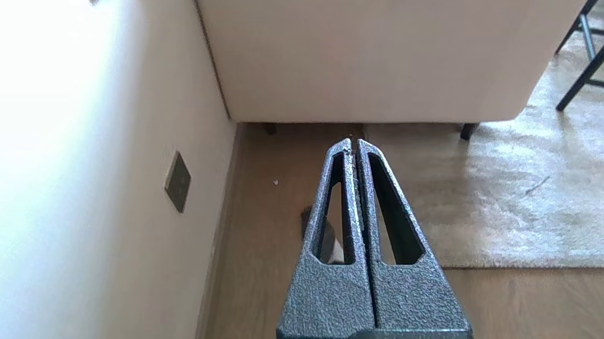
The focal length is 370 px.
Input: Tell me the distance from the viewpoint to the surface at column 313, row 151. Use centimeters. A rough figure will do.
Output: About 117 cm.
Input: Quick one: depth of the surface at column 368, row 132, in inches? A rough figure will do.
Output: About 48 in.
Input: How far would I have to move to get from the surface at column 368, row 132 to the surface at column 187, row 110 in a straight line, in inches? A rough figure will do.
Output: About 26 in.
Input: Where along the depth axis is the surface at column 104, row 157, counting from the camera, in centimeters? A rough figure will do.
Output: About 45 cm.
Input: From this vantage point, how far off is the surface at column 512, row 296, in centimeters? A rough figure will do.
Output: About 87 cm.
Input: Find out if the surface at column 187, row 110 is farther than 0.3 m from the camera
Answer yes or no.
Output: Yes.
